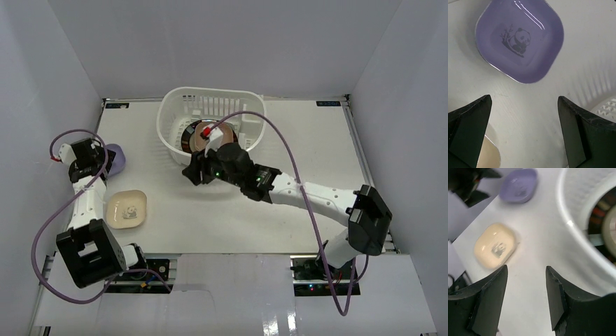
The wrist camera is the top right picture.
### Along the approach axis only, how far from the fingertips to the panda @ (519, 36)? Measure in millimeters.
Approximately 151 mm.

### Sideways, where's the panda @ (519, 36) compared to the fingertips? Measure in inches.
That's 0.5 in left.

